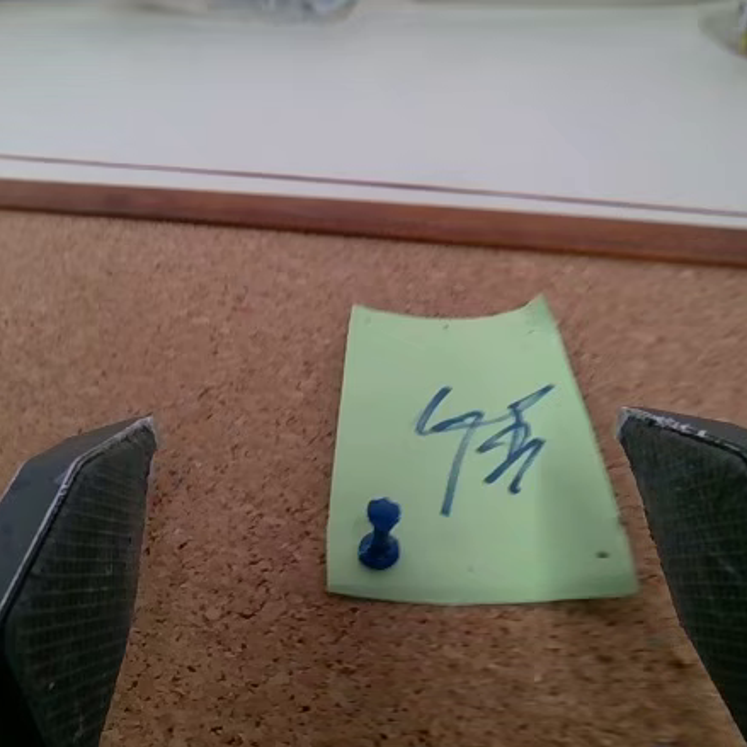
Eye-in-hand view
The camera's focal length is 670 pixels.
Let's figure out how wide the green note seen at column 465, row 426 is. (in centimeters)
It measures about 5.4cm.
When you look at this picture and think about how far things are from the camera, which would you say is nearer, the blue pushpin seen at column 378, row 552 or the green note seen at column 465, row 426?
That's the blue pushpin.
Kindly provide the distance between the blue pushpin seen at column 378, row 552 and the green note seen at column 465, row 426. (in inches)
Roughly 1.5in in a straight line.
